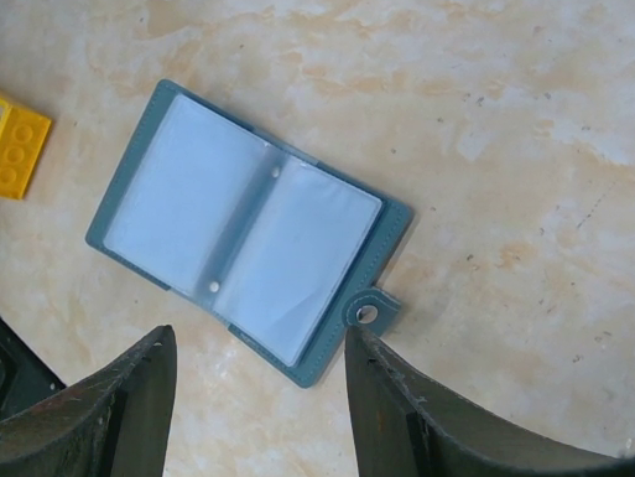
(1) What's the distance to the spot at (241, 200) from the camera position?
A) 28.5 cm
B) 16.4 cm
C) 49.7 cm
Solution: A) 28.5 cm
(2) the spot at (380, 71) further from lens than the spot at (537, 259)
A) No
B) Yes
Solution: B) Yes
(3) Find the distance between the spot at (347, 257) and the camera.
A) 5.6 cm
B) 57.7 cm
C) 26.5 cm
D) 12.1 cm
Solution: C) 26.5 cm
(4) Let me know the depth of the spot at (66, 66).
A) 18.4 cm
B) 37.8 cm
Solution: B) 37.8 cm
